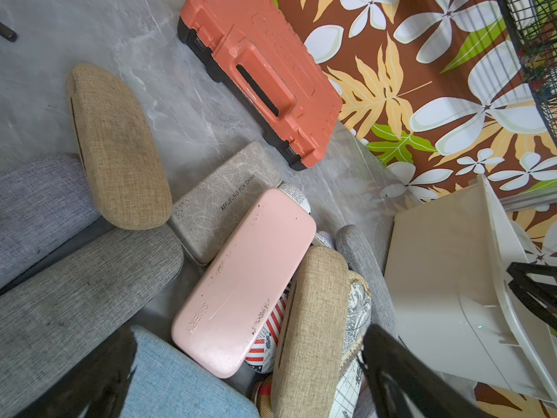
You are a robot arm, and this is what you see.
Input: I need the approach-axis distance from the fingertips to the pink case at pixel (x=225, y=311). (Unit: centimetres)
Output: Around 8.3 cm forward.
Input: teleop check: sideways distance from claw to the pink case at pixel (x=225, y=311) in centimetres?
Output: 2.0 cm to the left.
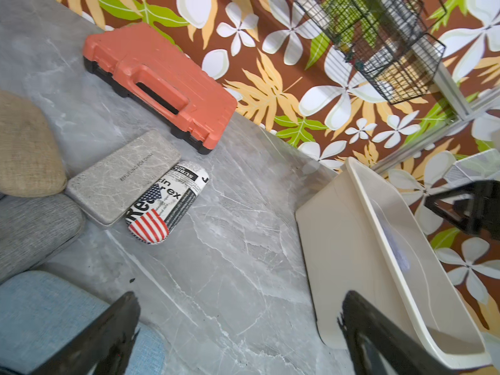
Input: I need the approach-axis distance from the fingertips to the grey marbled case at pixel (x=107, y=188). (Unit: centimetres)
Output: Around 17.3 cm forward.
Input: teleop check: sideways distance from claw to the grey marbled case at pixel (x=107, y=188) in centimetres?
Output: 16.8 cm to the left.
